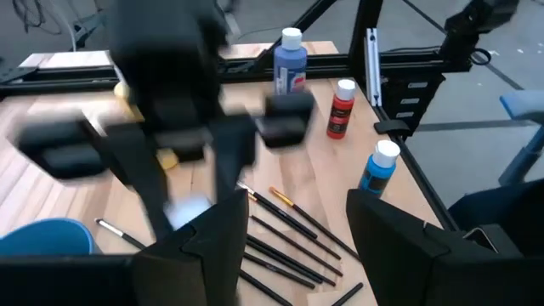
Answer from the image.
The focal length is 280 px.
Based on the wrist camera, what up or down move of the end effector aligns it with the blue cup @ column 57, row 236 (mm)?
down by 88
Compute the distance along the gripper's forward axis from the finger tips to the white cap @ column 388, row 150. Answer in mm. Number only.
204
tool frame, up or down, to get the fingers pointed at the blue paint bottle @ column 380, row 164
down
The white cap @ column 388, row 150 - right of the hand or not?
yep
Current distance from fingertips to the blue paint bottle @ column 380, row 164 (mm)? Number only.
244
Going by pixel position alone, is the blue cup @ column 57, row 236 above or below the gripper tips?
below
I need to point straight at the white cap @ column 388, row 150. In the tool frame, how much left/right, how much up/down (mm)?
right by 121, then down by 47
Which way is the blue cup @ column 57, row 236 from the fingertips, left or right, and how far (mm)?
left by 194
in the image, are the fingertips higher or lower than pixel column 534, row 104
lower
